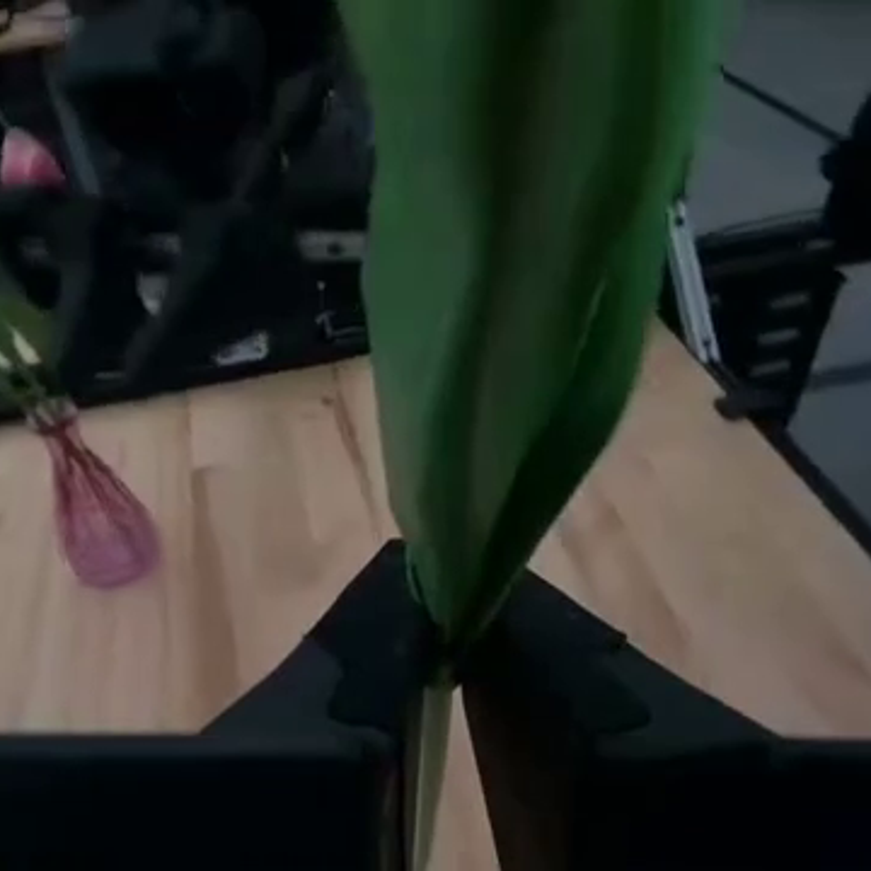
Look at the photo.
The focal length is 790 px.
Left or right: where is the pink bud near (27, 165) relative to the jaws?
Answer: left
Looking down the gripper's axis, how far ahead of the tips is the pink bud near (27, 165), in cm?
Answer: 28.7
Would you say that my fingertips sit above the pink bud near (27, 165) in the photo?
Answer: no
